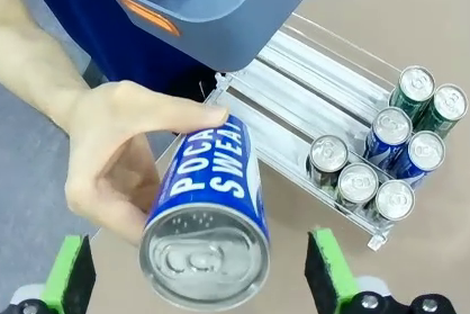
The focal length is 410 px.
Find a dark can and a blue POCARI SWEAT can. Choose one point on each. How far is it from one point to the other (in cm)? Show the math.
Dark can: pixel (330, 152), depth ≈ 51.1 cm
Blue POCARI SWEAT can: pixel (390, 132), depth ≈ 47.9 cm
Offset across the image ≈ 7.8 cm
Depth offset = 51.1 - 47.9 = 3.2 cm
Straight-line distance = √(offset across the image² + depth offset²) = √(7.8² + 3.2²) = 8.4 cm
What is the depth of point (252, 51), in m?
0.38
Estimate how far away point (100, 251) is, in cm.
66.2
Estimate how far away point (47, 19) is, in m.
2.20
